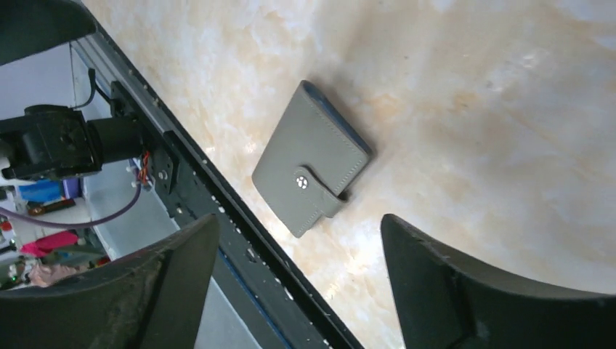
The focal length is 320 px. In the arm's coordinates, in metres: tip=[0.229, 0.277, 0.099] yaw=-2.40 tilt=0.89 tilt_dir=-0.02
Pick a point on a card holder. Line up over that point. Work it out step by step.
Card holder: at (317, 154)
Spot straight below the gripper: (387, 178)
Error right in the image: about -0.047 m
Error up in the image: about 0.012 m
Image right, in the arm's axes = (cos(yaw), sin(yaw)) = (cos(-2.40), sin(-2.40)) = (-0.737, -0.675)
Image up, in the arm's axes = (-sin(yaw), cos(yaw)) = (0.675, -0.737)
Move = error right * image right + error up * image up = -0.047 * (-0.737, -0.675) + 0.012 * (0.675, -0.737) = (0.043, 0.023) m
New position = tip + move = (0.229, 0.277) + (0.043, 0.023) = (0.272, 0.300) m
Distance to move = sqrt(0.043^2 + 0.023^2) = 0.049 m
Lined up before the move (within 0.02 m)? 0.049 >= 0.02, so no
